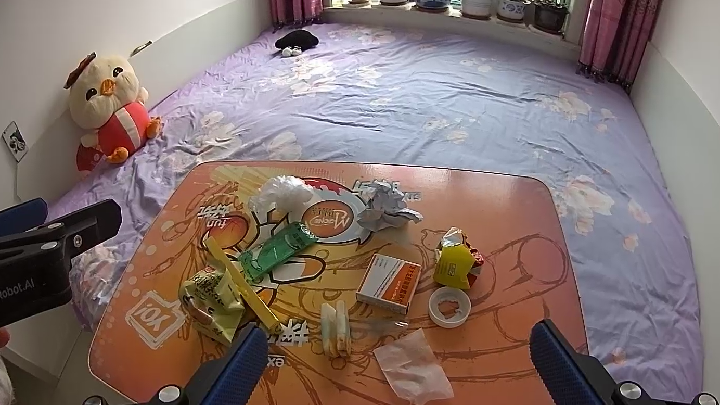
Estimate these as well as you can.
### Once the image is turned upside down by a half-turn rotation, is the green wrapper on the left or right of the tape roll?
right

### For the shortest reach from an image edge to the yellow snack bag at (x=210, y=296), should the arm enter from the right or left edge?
left

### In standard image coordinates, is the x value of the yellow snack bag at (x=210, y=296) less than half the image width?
yes

